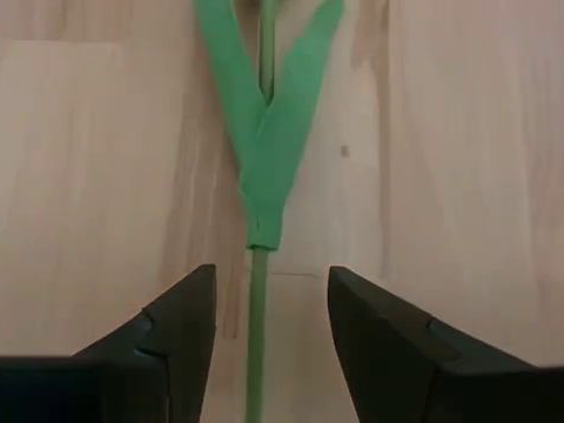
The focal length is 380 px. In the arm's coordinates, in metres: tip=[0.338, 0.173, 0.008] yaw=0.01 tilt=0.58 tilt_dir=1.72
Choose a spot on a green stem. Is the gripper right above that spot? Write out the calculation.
Green stem: pixel (256, 307)
Going straight down, the gripper lands at: (275, 280)
Error right in the picture ≈ -0.007 m
Error up in the picture ≈ -0.009 m
Picture right, in the arm's axes = (cos(yaw), sin(yaw)) = (cos(0.01), sin(0.01)) = (1.000, 0.010)
Picture up, in the arm's axes = (-sin(yaw), cos(yaw)) = (-0.010, 1.000)
Move = error right · picture right + error up · picture up = -0.007 · (1.000, 0.010) + (-0.009) · (-0.010, 1.000) = (-0.007, -0.009) m
Goal = tip + move = (0.338, 0.173) + (-0.007, -0.009) = (0.331, 0.164) m
Distance to move = √((-0.007)² + (-0.009)²) = 0.011 m
Lined up (within 0.02 m)? 0.011 < 0.02, so yes
